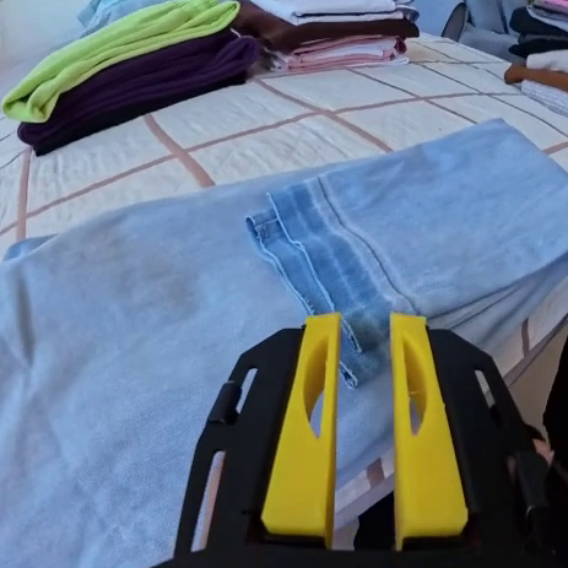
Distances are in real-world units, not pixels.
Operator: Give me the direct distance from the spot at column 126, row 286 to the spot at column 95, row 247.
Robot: about 2.0in
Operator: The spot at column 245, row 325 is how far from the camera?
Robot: about 11.3in
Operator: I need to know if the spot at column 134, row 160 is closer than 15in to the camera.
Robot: no
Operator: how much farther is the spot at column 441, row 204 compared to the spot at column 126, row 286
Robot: about 2.9in
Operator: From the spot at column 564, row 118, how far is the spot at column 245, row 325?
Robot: about 41.1in
